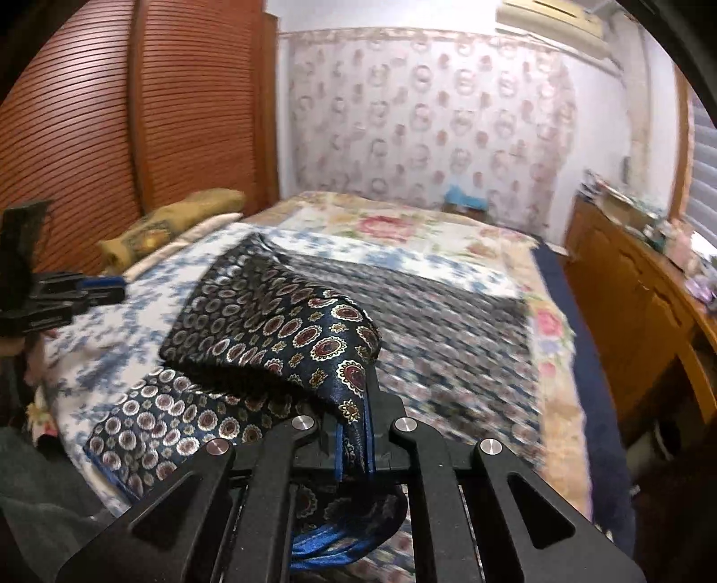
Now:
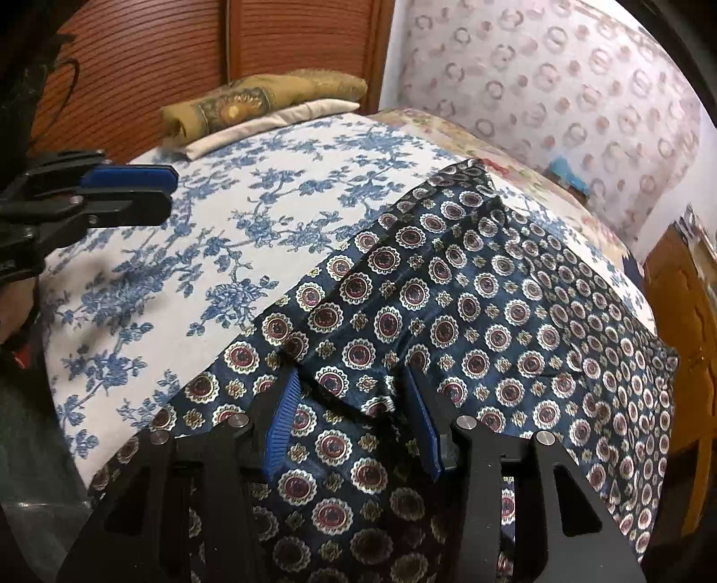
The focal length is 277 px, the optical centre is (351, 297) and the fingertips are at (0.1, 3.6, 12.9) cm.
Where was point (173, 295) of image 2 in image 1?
[135, 365]
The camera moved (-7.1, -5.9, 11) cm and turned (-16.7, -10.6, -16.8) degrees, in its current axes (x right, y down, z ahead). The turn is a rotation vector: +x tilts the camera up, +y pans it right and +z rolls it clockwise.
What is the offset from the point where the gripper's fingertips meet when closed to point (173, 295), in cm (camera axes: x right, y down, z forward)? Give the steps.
Match in image 1: (135, 365)
Lens distortion: too large to triangulate
Depth by eye ≈ 14.9 cm
Right of the camera ≈ -11.3 cm
Down from the camera ≈ -0.1 cm
From the fingertips = (right, down, depth) - fingertips = (-11.3, -0.1, 14.9) - (0.1, 3.6, 12.9) = (-11.4, -3.7, 2.0) cm
Between the fingers? no
